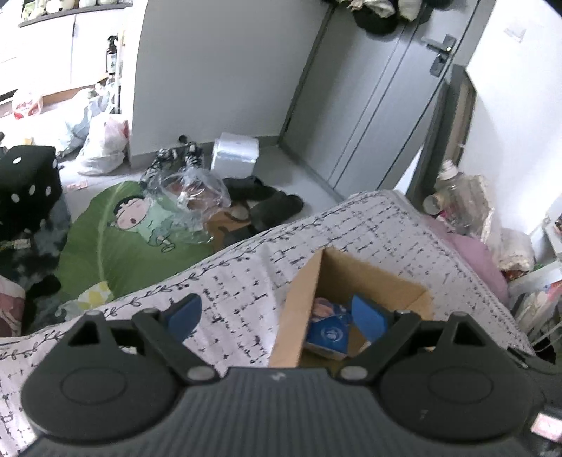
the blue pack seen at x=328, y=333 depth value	28.1 centimeters
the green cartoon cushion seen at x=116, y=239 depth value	80.8 centimeters
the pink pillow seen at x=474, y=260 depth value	55.9 centimeters
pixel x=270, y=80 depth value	121.2 centimeters
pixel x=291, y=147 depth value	155.4 centimeters
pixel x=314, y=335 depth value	27.7 centimeters
